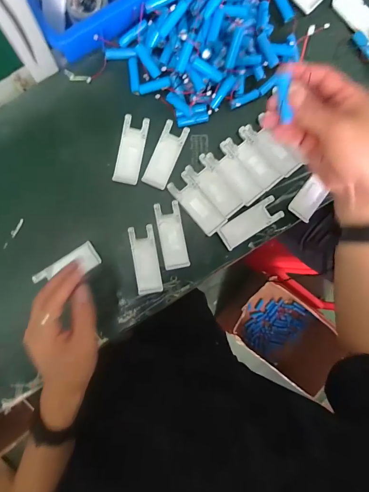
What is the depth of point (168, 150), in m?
0.465
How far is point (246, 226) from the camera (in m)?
0.465
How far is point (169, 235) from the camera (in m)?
0.462
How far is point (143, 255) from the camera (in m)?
0.459
